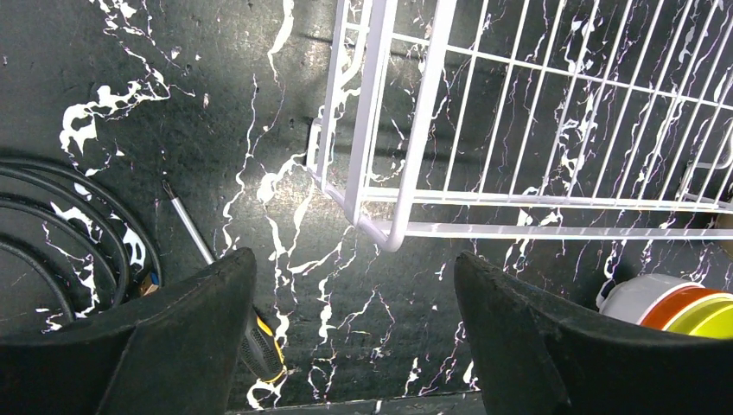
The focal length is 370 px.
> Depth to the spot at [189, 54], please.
Somewhere near 20.5 cm.
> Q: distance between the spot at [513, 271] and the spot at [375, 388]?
Just about 16.3 cm.
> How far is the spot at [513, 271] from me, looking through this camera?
Around 34.2 cm.
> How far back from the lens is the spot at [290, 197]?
About 25.1 cm from the camera.
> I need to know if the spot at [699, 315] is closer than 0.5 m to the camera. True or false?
True
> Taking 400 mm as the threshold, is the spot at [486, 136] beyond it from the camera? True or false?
False
